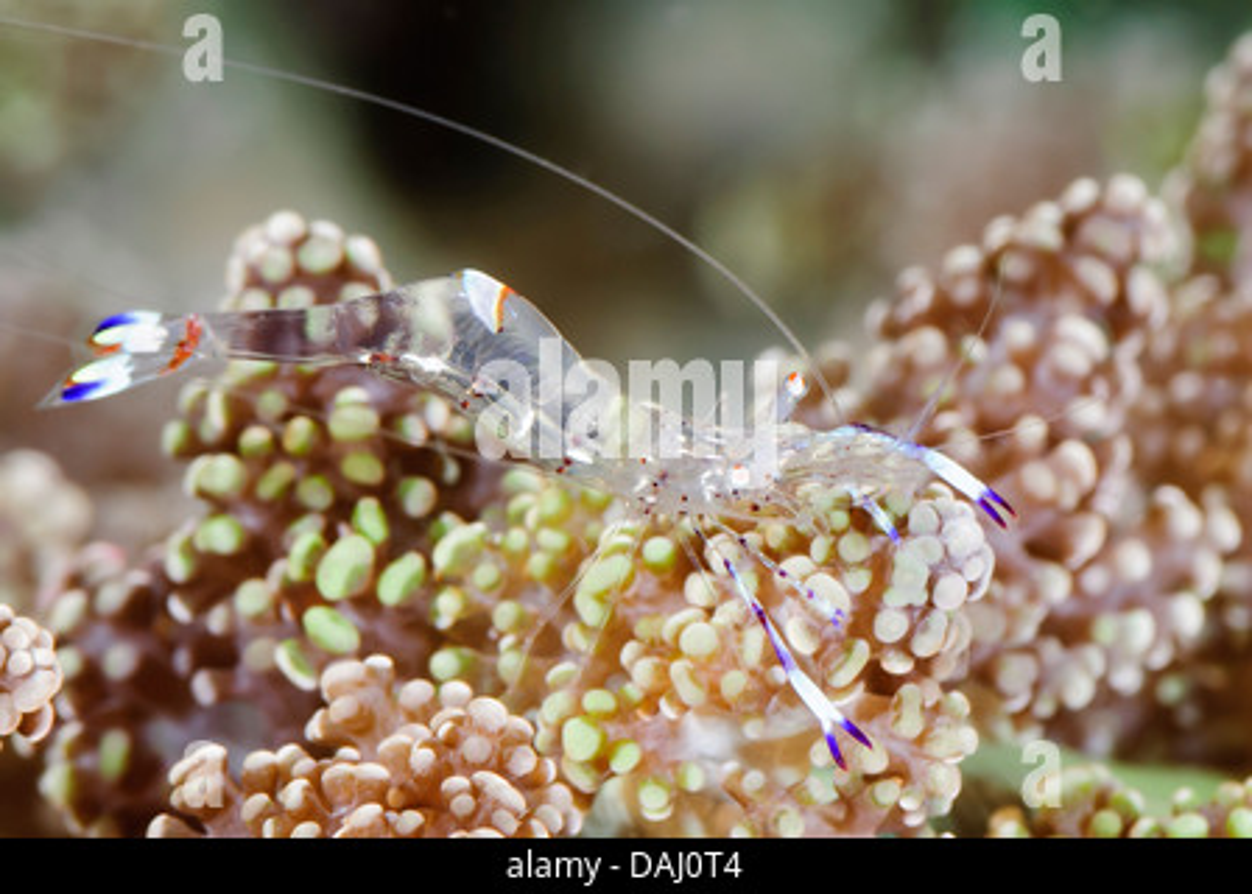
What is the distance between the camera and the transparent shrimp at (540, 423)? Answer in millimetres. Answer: 44 millimetres.
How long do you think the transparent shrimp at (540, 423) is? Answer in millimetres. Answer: 28 millimetres.
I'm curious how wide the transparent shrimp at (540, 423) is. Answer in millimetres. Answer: 4 millimetres.
